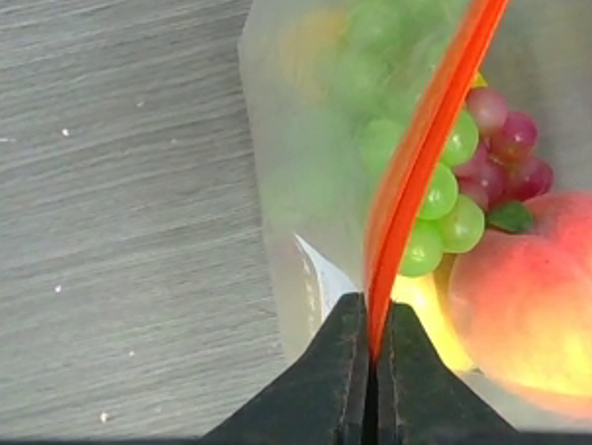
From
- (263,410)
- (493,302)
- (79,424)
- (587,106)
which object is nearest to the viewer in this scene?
(263,410)

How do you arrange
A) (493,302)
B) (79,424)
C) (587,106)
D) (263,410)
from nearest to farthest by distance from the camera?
1. (263,410)
2. (493,302)
3. (587,106)
4. (79,424)

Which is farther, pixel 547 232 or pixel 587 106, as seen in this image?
pixel 587 106

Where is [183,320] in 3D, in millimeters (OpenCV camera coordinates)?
(-53, 46, 372)

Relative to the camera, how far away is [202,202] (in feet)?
1.20

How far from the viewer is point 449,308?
0.852 ft

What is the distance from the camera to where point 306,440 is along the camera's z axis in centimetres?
8.1

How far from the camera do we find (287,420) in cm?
8.7

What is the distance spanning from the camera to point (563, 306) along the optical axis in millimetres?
236

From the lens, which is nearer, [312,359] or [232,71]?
[312,359]

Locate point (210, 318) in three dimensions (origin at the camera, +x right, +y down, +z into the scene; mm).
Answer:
(-40, 46, 371)

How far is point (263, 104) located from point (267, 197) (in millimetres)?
42

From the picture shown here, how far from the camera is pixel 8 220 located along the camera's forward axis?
369mm

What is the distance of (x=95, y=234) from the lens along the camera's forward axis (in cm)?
36.8

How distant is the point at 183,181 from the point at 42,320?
9.4 centimetres

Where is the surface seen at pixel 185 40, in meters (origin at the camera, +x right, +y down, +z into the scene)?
(-0.050, -0.083, 0.356)

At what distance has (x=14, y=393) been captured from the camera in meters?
0.38

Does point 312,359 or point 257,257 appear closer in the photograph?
point 312,359

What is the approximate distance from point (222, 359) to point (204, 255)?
0.167ft

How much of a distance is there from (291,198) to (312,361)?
251 mm

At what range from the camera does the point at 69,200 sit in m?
0.37

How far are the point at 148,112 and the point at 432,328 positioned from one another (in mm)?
176
